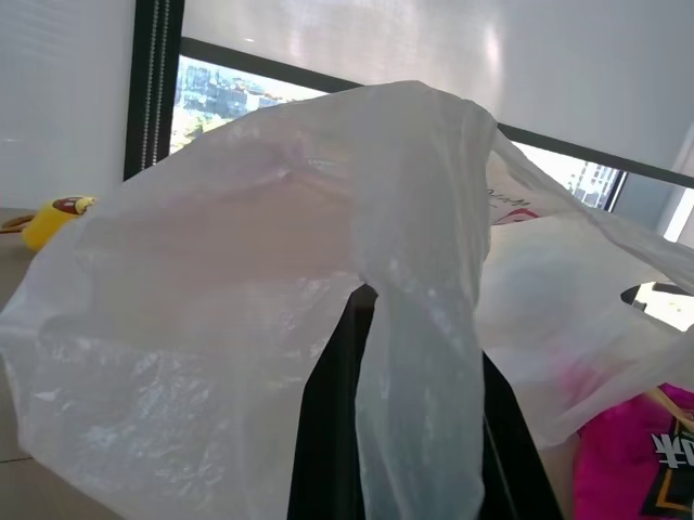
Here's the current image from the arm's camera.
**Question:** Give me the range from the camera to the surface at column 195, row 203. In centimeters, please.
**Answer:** 13

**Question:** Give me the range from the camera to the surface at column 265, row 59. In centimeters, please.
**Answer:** 74

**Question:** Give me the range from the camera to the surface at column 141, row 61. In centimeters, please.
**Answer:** 66

